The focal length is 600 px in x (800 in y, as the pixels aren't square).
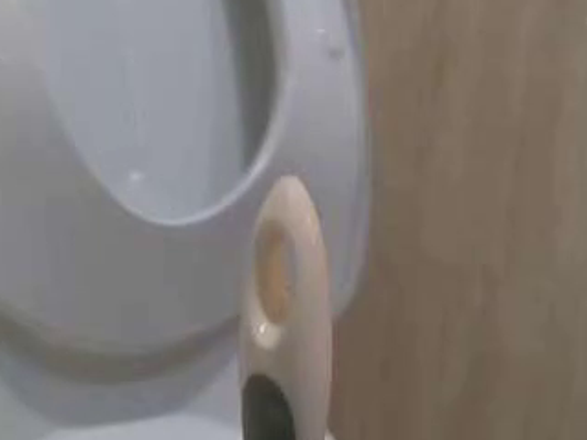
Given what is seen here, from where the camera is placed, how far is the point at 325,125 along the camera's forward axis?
0.461 m

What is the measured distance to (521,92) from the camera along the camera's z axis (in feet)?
2.399

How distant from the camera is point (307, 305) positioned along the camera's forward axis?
0.151 meters

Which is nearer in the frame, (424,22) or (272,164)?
(272,164)

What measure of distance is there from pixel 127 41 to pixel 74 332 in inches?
6.67

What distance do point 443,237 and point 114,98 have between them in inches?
19.09

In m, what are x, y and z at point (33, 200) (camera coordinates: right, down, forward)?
(-0.137, -0.007, 0.309)

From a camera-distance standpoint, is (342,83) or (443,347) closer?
(342,83)

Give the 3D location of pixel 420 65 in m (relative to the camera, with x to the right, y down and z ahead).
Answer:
(0.167, -0.151, 0.823)

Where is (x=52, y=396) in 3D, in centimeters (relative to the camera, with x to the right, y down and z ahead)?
(-15.1, 8.3, 35.7)

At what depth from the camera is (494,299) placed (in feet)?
2.394

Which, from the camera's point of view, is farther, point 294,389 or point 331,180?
point 331,180

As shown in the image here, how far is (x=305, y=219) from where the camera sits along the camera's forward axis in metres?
0.154

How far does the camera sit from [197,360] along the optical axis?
425mm

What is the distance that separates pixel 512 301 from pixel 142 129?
47.8 centimetres

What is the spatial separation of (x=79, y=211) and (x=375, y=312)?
56.4cm

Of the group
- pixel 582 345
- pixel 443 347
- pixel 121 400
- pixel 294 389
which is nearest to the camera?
pixel 294 389

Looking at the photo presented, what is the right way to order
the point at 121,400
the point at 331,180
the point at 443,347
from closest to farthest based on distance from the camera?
the point at 121,400, the point at 331,180, the point at 443,347

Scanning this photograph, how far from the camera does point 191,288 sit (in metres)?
0.394

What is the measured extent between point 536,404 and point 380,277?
0.782ft

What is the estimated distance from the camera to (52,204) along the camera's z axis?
315 millimetres

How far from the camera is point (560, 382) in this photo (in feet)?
2.215

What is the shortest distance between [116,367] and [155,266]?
2.43 inches
